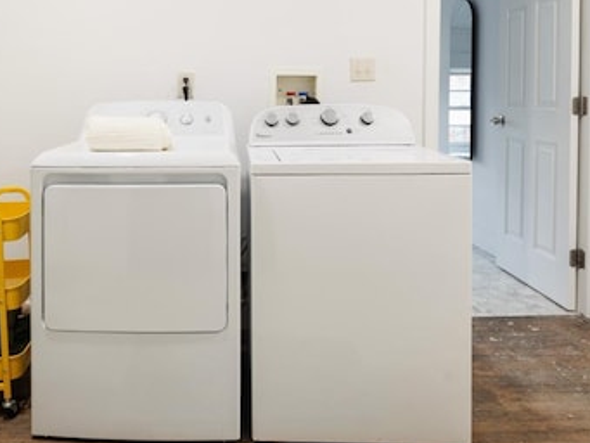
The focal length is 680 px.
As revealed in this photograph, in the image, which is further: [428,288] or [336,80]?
[336,80]

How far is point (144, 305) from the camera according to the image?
1960 mm

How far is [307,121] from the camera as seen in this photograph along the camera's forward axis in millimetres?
2629

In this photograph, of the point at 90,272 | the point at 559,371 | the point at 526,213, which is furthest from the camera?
the point at 526,213

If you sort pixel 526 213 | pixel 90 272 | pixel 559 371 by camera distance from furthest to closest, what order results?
pixel 526 213, pixel 559 371, pixel 90 272

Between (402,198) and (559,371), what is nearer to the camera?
(402,198)

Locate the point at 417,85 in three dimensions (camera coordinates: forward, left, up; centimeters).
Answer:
(301, -53, 60)

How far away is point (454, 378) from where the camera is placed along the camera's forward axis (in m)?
2.06

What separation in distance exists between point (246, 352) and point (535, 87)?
212 centimetres

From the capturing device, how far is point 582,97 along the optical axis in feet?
10.7

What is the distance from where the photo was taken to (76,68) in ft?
9.28

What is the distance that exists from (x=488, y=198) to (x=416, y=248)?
270 cm

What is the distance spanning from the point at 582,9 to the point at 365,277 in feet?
6.62

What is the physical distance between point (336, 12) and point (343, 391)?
65.6 inches

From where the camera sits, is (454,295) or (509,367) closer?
(454,295)

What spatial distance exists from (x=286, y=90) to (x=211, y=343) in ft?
4.39

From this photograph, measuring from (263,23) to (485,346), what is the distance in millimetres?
1653

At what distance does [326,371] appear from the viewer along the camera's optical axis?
6.69ft

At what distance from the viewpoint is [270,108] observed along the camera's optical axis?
8.92 ft

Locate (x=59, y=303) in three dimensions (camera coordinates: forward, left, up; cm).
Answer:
(195, 69, -24)

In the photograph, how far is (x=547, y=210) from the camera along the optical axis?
141 inches

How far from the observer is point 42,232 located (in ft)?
6.28

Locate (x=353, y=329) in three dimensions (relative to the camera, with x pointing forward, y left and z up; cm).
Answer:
(202, -17, -31)
